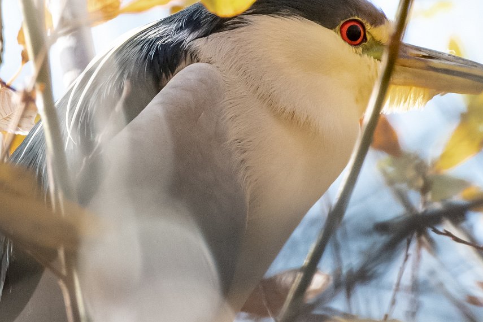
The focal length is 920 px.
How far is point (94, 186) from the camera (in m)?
0.562
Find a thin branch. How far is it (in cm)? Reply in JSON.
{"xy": [477, 246], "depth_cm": 48.4}
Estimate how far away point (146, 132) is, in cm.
57.6
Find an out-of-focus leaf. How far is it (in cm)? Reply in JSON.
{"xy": [279, 291], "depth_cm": 54.3}
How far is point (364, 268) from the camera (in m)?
0.451
